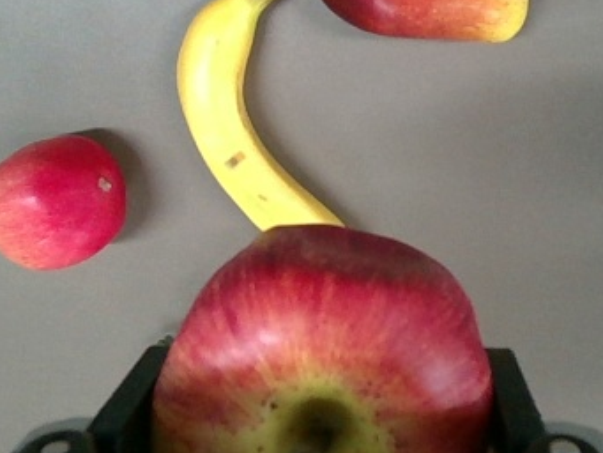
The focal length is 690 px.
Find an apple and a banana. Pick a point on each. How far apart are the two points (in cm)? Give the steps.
Apple: pixel (324, 386), depth ≈ 11.5 cm
Banana: pixel (214, 52), depth ≈ 37.6 cm
Gap across the image ≈ 11.8 cm
Depth gap = 37.6 - 11.5 = 26.1 cm
Total distance = √(gap across the image² + depth gap²) = √(11.8² + 26.1²) = 28.6 cm
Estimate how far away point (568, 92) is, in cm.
41.1
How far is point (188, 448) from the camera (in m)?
0.120
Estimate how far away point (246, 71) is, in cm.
41.3
